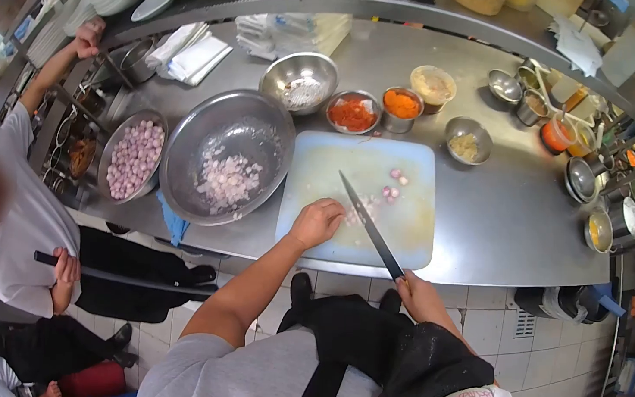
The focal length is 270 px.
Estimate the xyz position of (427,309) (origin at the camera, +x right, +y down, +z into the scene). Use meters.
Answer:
(0.195, 0.201, 0.423)

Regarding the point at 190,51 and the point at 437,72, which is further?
the point at 190,51

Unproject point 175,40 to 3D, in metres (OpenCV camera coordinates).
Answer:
(-0.618, -0.663, 0.859)

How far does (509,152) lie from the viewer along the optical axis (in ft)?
2.231

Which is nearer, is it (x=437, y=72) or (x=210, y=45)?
(x=437, y=72)

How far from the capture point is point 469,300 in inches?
51.62

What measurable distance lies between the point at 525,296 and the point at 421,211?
143.8 cm

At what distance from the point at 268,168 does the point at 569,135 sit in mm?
1106

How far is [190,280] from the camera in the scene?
1.449m

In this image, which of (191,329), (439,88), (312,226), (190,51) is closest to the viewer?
(191,329)

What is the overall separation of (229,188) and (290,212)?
0.191 m

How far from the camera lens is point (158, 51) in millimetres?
849

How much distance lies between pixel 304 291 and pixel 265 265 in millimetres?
947

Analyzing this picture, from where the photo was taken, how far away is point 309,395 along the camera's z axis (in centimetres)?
17.5

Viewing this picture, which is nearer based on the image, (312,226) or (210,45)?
(312,226)

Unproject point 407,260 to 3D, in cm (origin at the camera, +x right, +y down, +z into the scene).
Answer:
(21.4, 14.8, 59.8)

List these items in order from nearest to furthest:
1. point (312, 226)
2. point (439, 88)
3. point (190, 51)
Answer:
point (312, 226) → point (439, 88) → point (190, 51)

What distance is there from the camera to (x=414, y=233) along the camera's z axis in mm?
608

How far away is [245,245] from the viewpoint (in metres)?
0.705

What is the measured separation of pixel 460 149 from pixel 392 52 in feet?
2.283

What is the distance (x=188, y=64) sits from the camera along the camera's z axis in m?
0.850

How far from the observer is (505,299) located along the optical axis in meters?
1.290

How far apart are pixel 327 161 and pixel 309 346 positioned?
0.510 meters
